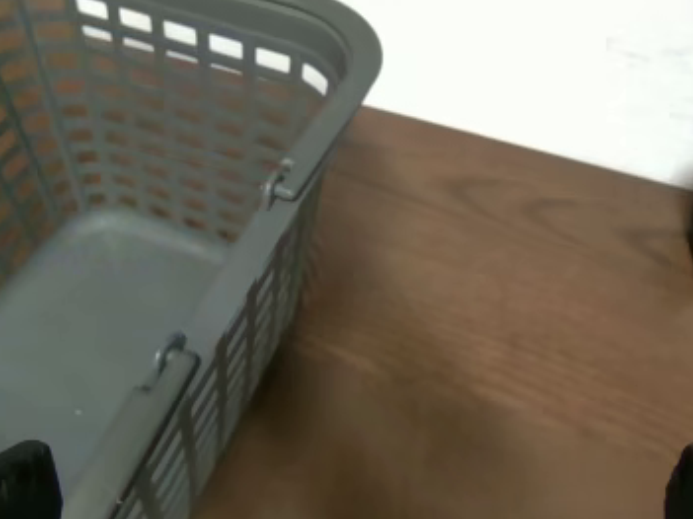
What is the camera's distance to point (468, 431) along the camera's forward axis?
529 mm

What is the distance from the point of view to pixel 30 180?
541mm

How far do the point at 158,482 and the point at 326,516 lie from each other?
21.6 centimetres

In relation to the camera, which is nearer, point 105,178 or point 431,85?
point 105,178

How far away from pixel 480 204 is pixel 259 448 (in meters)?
0.35

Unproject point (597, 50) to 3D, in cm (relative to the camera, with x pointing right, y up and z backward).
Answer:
(25.7, 21.5, -64.8)

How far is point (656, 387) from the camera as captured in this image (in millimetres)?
565

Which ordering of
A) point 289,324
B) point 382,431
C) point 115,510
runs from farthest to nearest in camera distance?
point 289,324
point 382,431
point 115,510

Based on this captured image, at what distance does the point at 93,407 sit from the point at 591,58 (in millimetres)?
577

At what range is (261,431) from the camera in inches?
20.36

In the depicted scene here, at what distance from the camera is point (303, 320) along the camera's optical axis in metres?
0.58

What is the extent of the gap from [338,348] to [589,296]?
0.25 meters

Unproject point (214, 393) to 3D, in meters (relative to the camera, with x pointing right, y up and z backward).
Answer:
(-0.068, -0.069, -0.334)

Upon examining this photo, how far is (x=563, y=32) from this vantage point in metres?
0.65

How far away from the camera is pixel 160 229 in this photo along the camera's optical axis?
60.4 centimetres

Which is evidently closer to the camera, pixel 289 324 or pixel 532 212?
pixel 289 324

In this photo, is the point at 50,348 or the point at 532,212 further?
the point at 532,212

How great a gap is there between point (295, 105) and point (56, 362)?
0.950ft

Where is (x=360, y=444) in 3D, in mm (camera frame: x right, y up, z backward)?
(11, -149, -516)

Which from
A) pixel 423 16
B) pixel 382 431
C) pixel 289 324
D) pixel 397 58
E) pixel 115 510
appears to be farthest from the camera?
pixel 397 58

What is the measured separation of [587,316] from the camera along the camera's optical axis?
0.61 m

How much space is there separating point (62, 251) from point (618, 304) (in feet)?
1.73

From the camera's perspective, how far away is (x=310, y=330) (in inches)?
22.79
